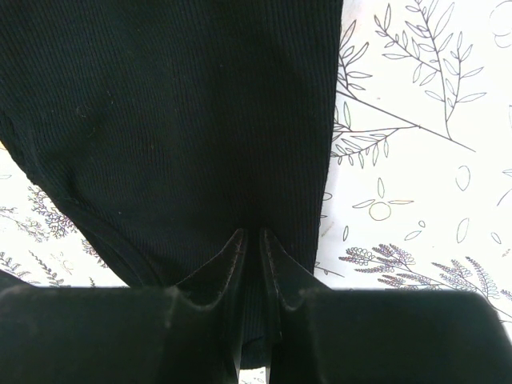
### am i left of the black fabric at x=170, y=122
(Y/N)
N.

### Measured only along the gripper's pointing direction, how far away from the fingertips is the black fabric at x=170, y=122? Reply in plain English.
Along where the gripper points, the separation between its tips and the black fabric at x=170, y=122 is 26 millimetres.

